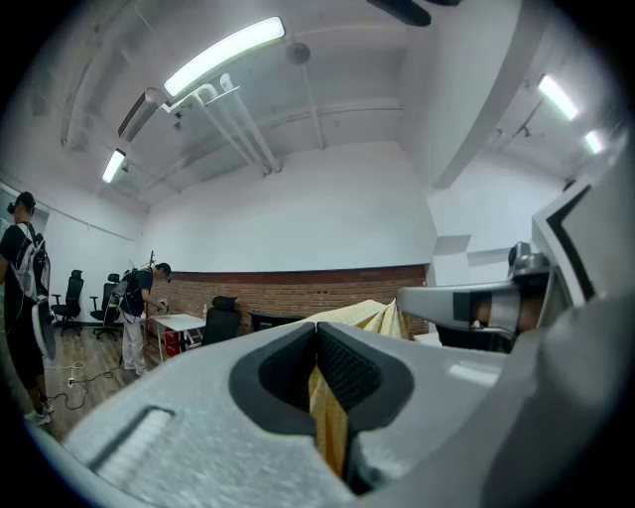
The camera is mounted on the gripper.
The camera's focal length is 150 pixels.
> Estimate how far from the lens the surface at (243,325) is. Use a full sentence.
The estimated depth of the surface at (243,325) from the camera is 1.61 meters.
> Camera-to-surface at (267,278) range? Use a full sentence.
In this image, the depth of the surface at (267,278) is roughly 1.69 meters.
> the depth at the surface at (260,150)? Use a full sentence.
The surface at (260,150) has a depth from the camera of 1.72 meters.
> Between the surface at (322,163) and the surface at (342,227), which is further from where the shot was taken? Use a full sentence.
Between the surface at (342,227) and the surface at (322,163), the one lying at greater depth is the surface at (322,163).
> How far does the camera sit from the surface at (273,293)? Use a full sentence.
The distance between the lens and the surface at (273,293) is 1.63 meters.
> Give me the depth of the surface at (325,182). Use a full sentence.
Seen from the camera, the surface at (325,182) lies at a depth of 1.69 meters.
